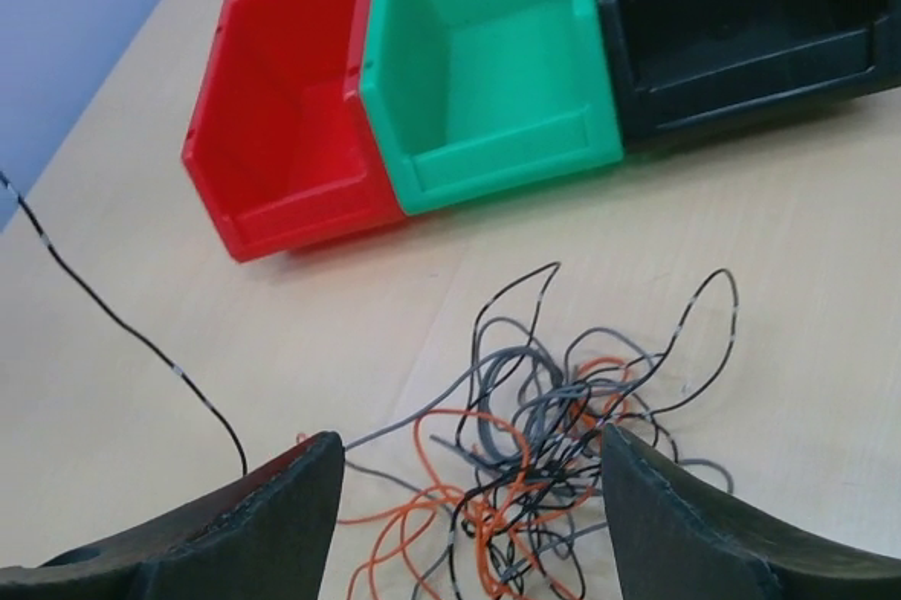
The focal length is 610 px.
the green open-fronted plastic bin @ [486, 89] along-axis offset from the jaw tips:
29.5 cm
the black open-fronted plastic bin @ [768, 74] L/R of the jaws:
right
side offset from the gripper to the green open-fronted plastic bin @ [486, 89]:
right 0.3 cm
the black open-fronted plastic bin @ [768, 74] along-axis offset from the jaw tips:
18.0 cm
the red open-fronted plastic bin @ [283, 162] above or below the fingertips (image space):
above
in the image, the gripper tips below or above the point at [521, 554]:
above
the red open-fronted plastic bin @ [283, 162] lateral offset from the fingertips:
left 13.6 cm
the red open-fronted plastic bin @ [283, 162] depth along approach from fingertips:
28.9 cm
